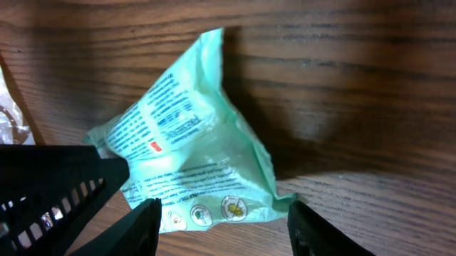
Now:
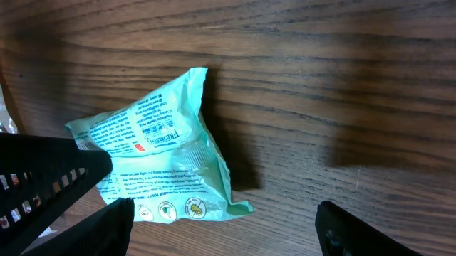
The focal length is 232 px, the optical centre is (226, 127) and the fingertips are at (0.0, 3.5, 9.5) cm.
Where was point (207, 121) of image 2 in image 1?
[232, 96]
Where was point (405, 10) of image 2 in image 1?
out of view
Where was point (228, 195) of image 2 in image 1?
[272, 188]
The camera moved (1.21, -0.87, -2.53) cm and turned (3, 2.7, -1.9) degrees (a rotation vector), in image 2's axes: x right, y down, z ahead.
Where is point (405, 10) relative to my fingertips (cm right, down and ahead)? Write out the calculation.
Same point in image 1: out of view, so can't triangulate
Depth: about 7.8 cm
Right of the camera = (x - centre x) * depth / focal length = (405 - 226) * 7.8 / 232 = 6.0 cm
Down from the camera = (y - centre y) * depth / focal length = (10 - 127) * 7.8 / 232 = -3.9 cm
From the fingertips = (right, down, depth) - fingertips = (6.0, -3.9, 7.8) - (0.0, 3.5, 9.5) = (6.0, -7.4, -1.7) cm
Between the fingers? no
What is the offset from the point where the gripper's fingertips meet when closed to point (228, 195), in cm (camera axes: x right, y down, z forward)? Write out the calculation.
Same point in image 1: (272, 188)
Lens distortion: small
Without the rotation = (272, 188) rotated by (-3, -2.7, 1.9) degrees = (259, 202)
Shift in x = 259 - 228 = 31 px
Pixels from centre = 259 - 226 = 33 px
Depth = (focal length * move right - pixels from centre * move ahead) / shift = (232 * 1.21 - 33 * (-2.53)) / 31 = (280.72 - (-83.49)) / 31 = 364.21 / 31 = 11.7 cm
Right of the camera = (x - centre x) * depth / focal length = (228 - 226) * 11.7 / 232 = 0.1 cm
Down from the camera = (y - centre y) * depth / focal length = (195 - 127) * 11.7 / 232 = 3.4 cm
From the fingertips = (right, down, depth) - fingertips = (0.1, 3.4, 11.7) - (0.0, 3.5, 9.5) = (0.1, -0.1, 2.2) cm
Between the fingers? no
